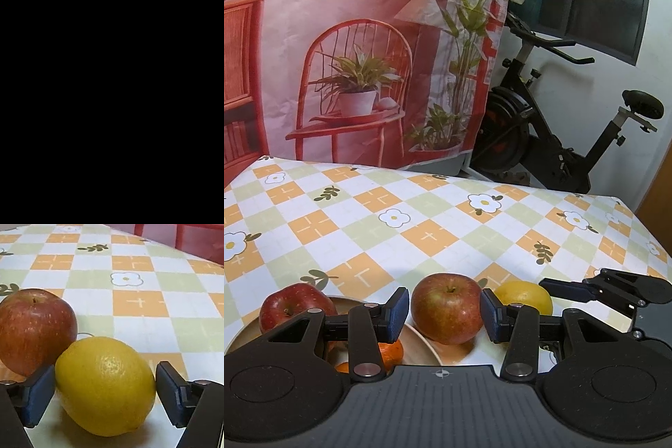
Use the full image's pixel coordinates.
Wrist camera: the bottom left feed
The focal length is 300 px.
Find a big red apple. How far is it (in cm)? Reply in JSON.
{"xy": [35, 329], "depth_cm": 18.4}
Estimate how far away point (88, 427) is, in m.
0.134
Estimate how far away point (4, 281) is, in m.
0.358
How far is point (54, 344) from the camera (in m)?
0.188
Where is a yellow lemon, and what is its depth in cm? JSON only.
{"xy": [105, 385], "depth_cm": 12.9}
